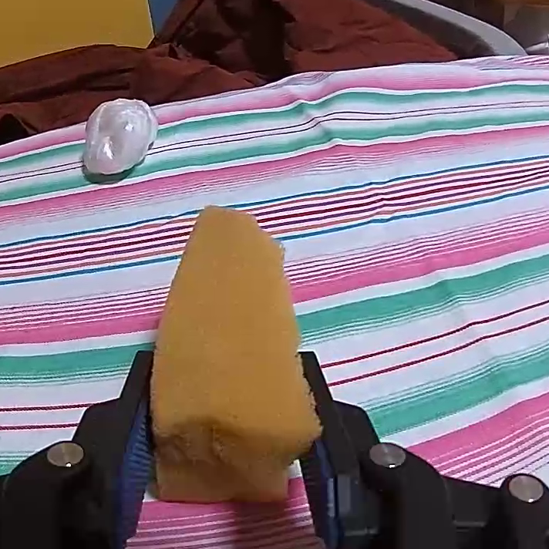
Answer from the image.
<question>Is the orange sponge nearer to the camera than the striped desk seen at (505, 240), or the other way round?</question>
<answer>Checking the striped desk against the orange sponge, the one with less depth is the orange sponge.</answer>
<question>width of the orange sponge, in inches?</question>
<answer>The span of the orange sponge from edge to edge is 1.2 in.</answer>
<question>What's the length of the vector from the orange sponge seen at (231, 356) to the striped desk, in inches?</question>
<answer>The orange sponge and the striped desk are 6.4 in apart.</answer>
